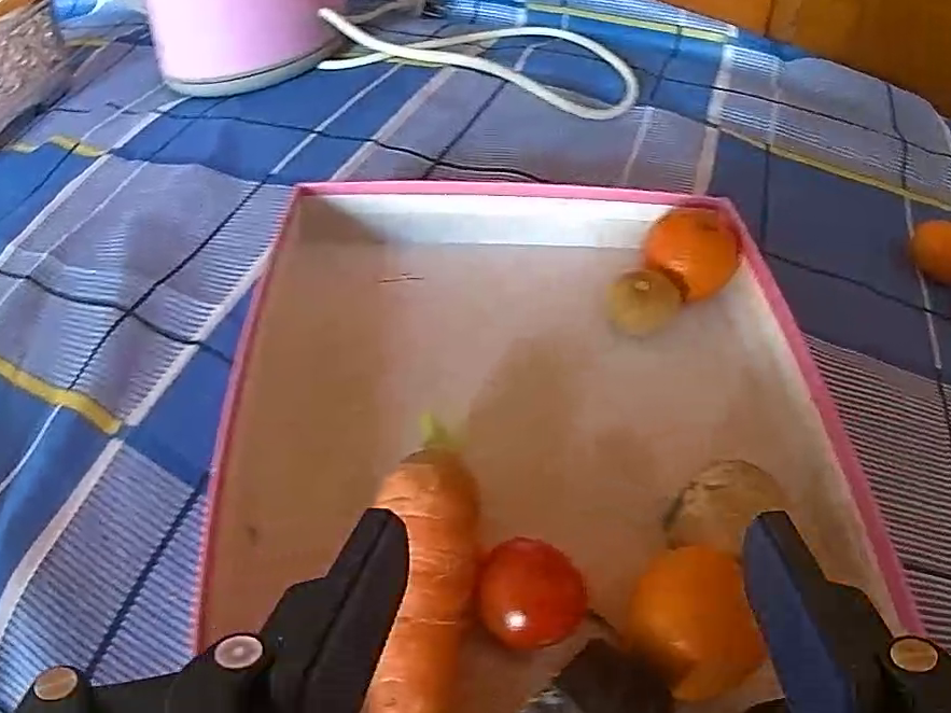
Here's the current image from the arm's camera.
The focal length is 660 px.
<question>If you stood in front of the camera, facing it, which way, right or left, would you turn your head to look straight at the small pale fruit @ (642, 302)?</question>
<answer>left</answer>
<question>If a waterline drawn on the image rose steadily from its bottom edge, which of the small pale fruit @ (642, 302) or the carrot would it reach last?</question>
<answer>the small pale fruit</answer>
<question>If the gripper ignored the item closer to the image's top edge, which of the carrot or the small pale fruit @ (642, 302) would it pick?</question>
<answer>the carrot</answer>
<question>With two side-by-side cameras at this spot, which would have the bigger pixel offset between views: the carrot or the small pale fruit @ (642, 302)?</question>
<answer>the carrot</answer>
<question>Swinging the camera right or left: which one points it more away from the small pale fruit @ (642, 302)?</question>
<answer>left</answer>
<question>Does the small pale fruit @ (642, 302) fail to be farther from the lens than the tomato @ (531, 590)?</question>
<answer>no</answer>
